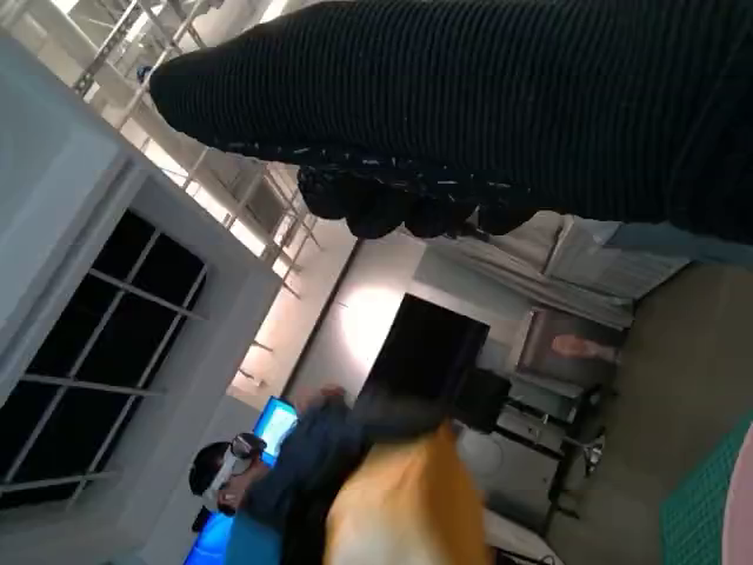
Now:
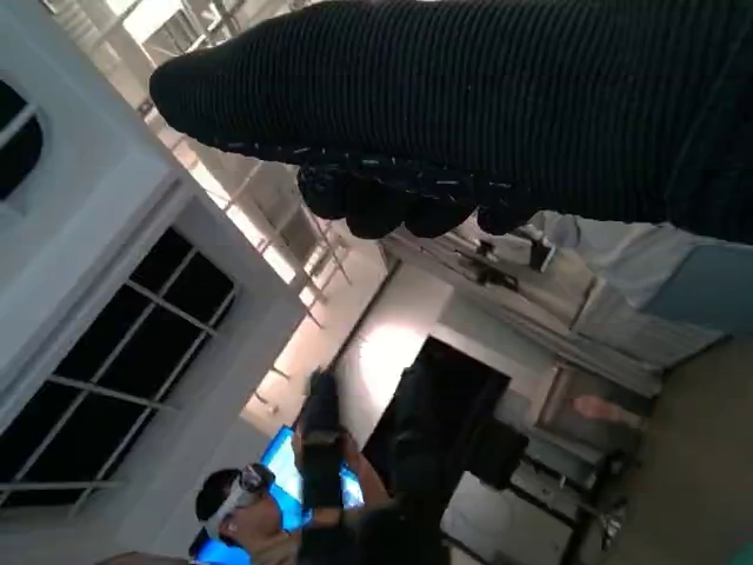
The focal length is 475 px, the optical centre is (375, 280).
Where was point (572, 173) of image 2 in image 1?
on the gripper
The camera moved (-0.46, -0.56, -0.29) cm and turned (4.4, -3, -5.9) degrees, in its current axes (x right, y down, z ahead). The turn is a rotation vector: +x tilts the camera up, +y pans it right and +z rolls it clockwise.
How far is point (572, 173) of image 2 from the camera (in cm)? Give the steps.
Match in image 1: it moves with the camera, so can't triangulate
Depth: about 6.1 cm
